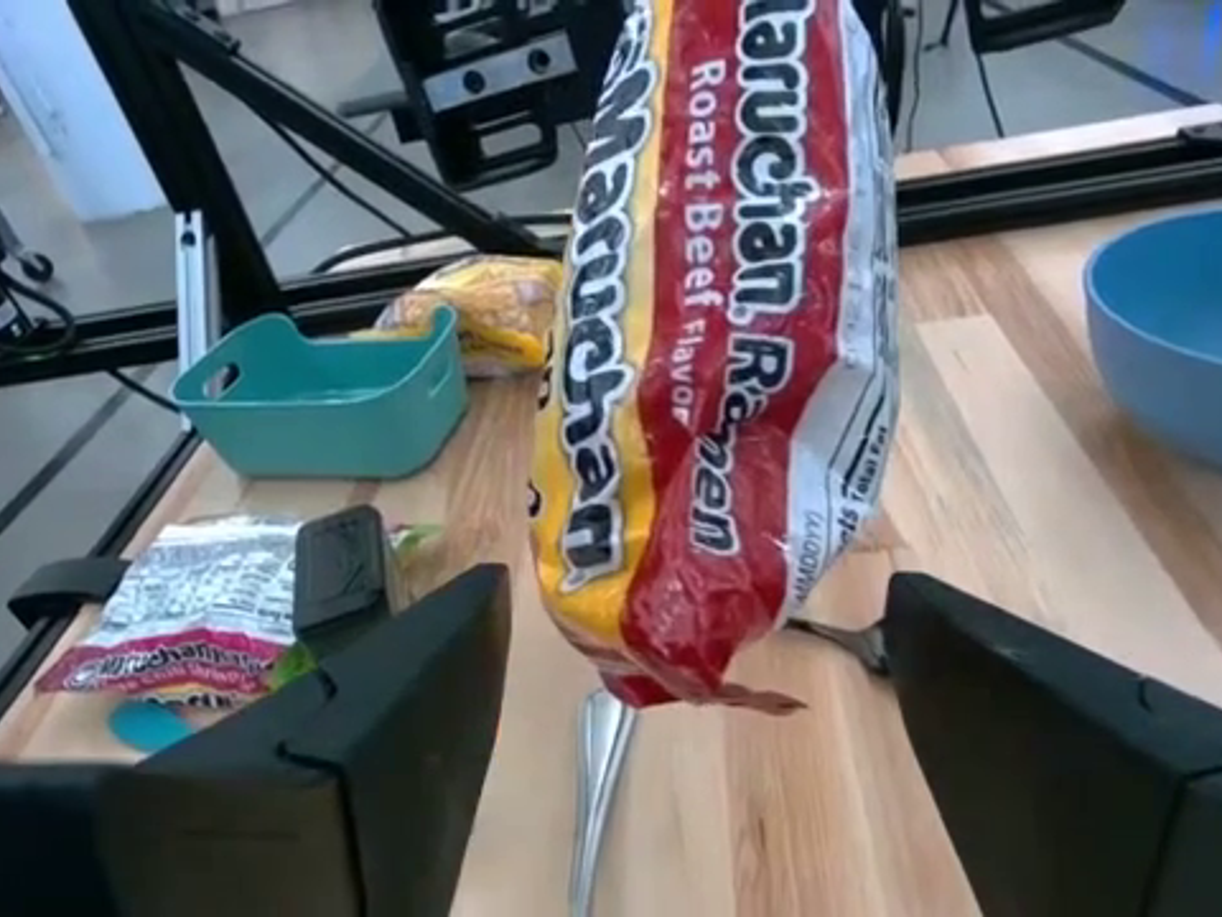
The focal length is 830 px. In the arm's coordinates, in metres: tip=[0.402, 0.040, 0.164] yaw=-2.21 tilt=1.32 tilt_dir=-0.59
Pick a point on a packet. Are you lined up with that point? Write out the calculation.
Packet: pixel (724, 334)
Spot straight below the gripper: (704, 604)
Gap right in the image ≈ 0.008 m
Gap up in the image ≈ 0.008 m
Image right, in the arm's axes = (cos(yaw), sin(yaw)) = (cos(-2.21), sin(-2.21)) = (-0.597, -0.803)
Image up, in the arm's axes = (-sin(yaw), cos(yaw)) = (0.803, -0.597)
Move = gap right · image right + gap up · image up = 0.008 · (-0.597, -0.803) + 0.008 · (0.803, -0.597) = (0.002, -0.011) m
Target = tip + move = (0.402, 0.040) + (0.002, -0.011) = (0.404, 0.029) m
Distance to move = √(0.002² + (-0.011)²) = 0.011 m
Lined up (within 0.02 m)? 0.011 < 0.02, so yes
